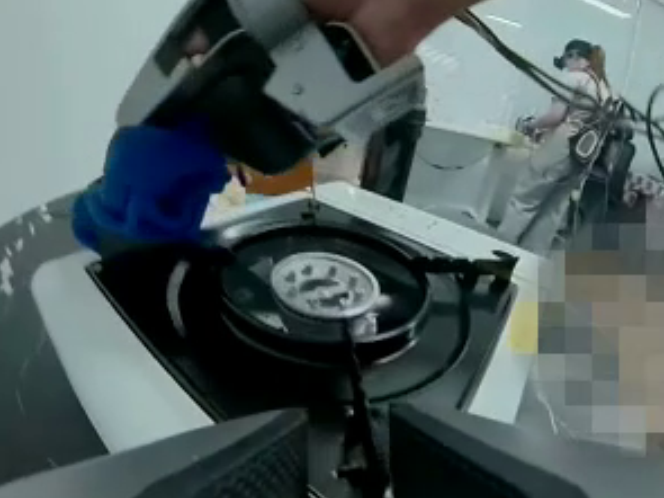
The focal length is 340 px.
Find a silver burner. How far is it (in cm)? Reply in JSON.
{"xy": [327, 287], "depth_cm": 19.9}
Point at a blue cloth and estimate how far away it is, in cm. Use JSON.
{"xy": [158, 183], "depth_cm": 18.0}
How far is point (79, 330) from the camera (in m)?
0.14
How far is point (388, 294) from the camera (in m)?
0.20
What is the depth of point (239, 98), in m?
0.18
